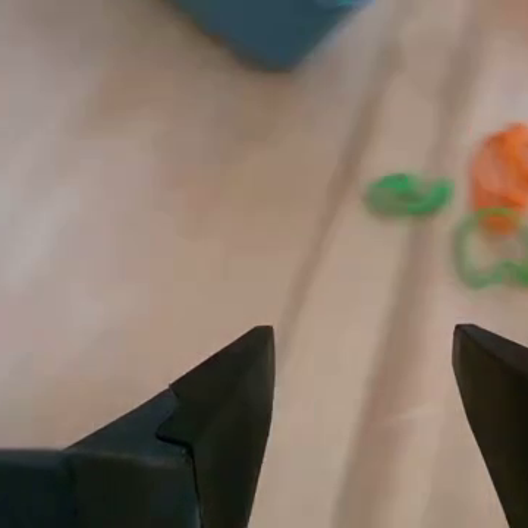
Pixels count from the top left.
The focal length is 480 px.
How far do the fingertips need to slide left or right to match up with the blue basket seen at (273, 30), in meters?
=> left 0.030 m
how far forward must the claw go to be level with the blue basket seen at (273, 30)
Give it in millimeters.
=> around 130 mm
